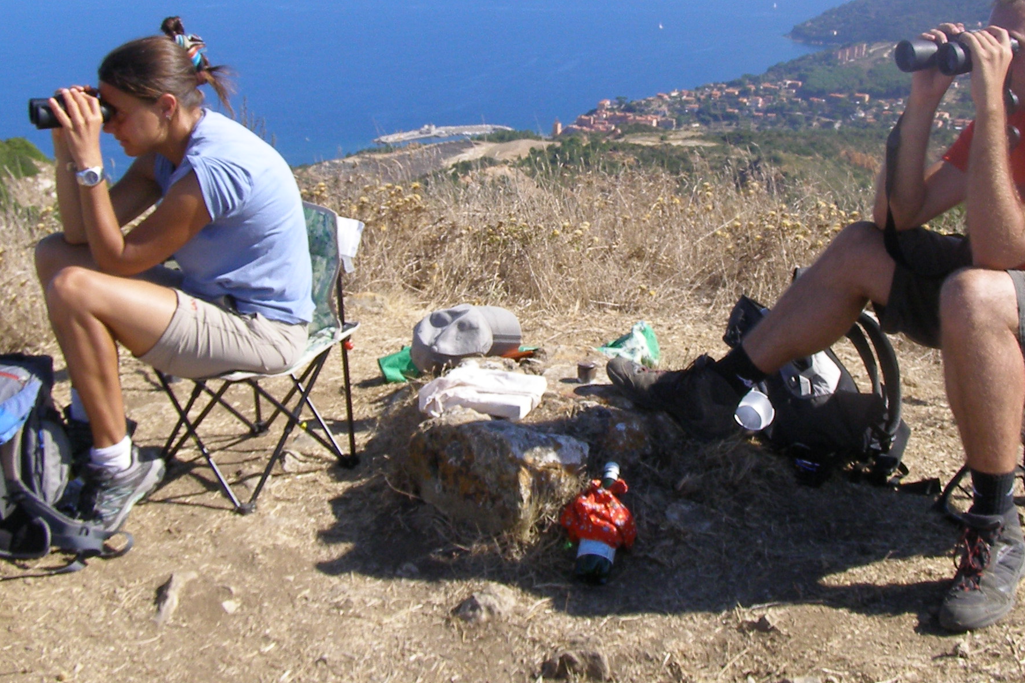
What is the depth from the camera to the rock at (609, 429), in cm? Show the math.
Edge pixels: (563, 426), (666, 446)
Actual size parallel to the image plane ≈ 32.4 cm
Size in the image = √((666 − 563)² + (446 − 426)²) = 105 px
Focal length ≈ 970 px
Distance from the camera = focal length × actual size ÷ size in the image = 970 × 32.4 ÷ 105 = 299.3 cm
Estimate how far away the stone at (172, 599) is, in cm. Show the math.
Edge pixels: (192, 570), (158, 626)
Actual size parallel to the image plane ≈ 16.8 cm
Size in the image = √((192 − 158)² + (626 − 570)²) = 66 px
Distance from the camera = focal length × actual size ÷ size in the image = 970 × 16.8 ÷ 66 = 246.9 cm
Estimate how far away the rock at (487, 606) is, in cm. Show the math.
Edge pixels: (451, 613), (515, 601)
Actual size parallel to the image plane ≈ 16.3 cm
Size in the image = √((515 − 451)² + (613 − 601)²) = 65 px
Distance from the camera = focal length × actual size ÷ size in the image = 970 × 16.3 ÷ 65 = 243.2 cm
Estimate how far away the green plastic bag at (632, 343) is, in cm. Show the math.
Edge pixels: (597, 348), (659, 348)
Actual size parallel to the image plane ≈ 25.2 cm
Size in the image = 659 − 597 = 62 px
Distance from the camera = focal length × actual size ÷ size in the image = 970 × 25.2 ÷ 62 = 394.3 cm
